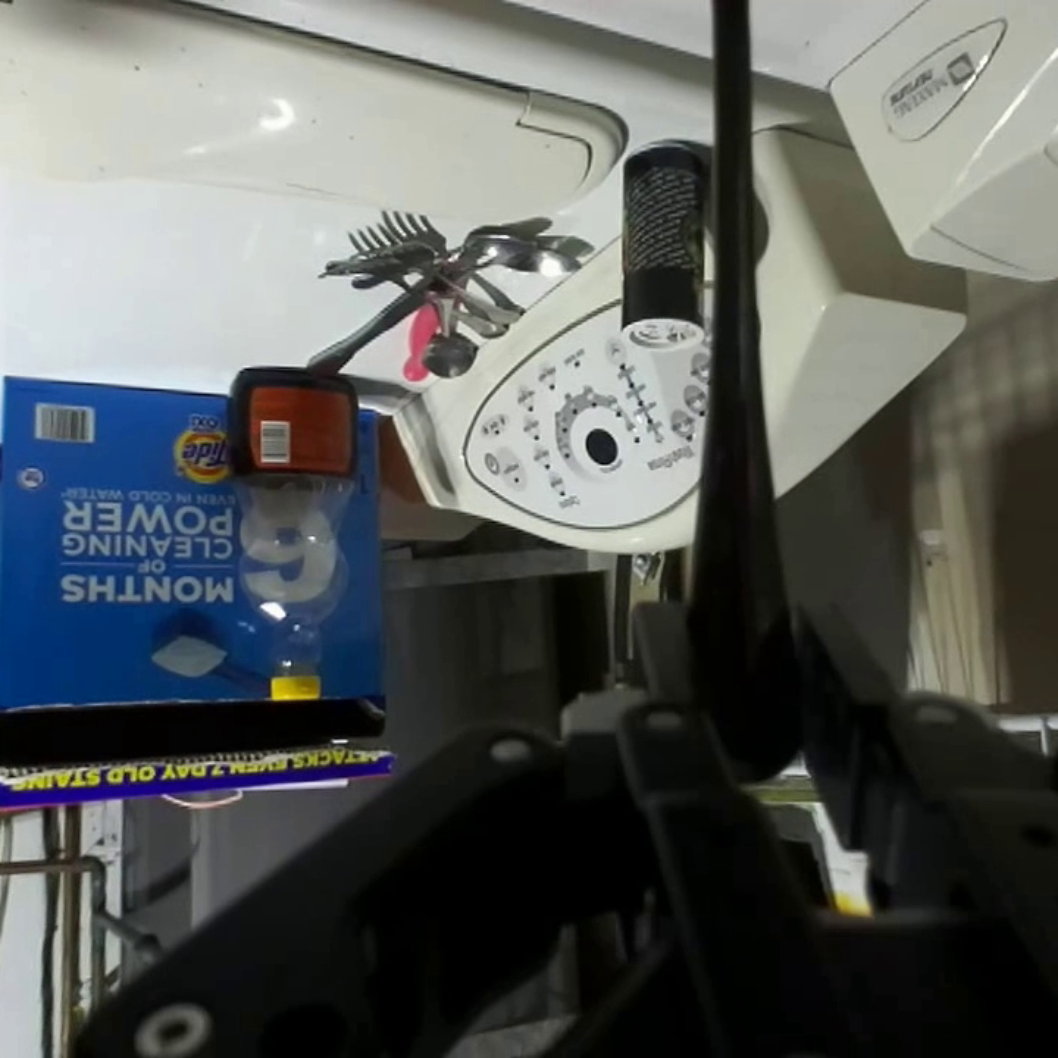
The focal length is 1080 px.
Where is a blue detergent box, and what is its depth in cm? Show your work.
Pixel: (182, 604)
Edge pixels: (172, 393), (189, 790)
Size in the image = √((189 − 172)² + (790 − 393)²) = 397 px
Physical size ≈ 31.5 cm
Depth = focal length × physical size / size in the image = 1080 × 31.5 / 397 = 85.7 cm
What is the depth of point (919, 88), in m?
0.442
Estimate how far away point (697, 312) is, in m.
0.521
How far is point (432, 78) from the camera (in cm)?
46.3
